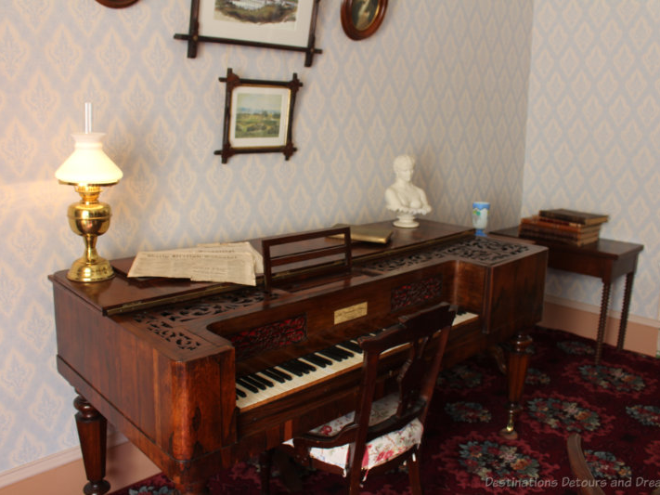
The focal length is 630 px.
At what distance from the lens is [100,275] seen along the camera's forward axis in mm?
2133

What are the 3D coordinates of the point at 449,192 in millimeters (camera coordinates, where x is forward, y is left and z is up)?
(3916, -742, 339)

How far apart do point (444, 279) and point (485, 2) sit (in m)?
2.02

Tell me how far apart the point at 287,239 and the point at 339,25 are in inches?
53.7

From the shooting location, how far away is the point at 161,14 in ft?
8.00

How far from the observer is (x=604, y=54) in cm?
409

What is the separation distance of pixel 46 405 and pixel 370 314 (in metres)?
1.28

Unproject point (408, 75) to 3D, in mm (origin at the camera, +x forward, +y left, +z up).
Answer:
(3485, -435, 948)

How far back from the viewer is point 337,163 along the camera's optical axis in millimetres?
3202

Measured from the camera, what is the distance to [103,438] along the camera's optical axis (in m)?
2.31

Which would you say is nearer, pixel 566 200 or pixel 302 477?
pixel 302 477

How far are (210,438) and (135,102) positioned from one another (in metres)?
1.37

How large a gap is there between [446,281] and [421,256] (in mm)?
154

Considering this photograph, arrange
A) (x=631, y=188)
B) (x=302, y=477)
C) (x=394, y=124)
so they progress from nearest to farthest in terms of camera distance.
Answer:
(x=302, y=477) → (x=394, y=124) → (x=631, y=188)

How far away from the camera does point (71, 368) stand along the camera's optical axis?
218 centimetres

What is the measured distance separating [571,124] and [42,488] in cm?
377

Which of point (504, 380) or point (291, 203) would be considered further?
point (504, 380)

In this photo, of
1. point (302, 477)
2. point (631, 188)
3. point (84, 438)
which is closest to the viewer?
point (84, 438)

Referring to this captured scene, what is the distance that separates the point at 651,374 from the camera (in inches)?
148

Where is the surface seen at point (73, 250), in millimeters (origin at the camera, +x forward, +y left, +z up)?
(2370, 967, -11)

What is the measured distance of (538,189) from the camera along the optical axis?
451 centimetres

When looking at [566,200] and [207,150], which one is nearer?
[207,150]

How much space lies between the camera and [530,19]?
4.31 m
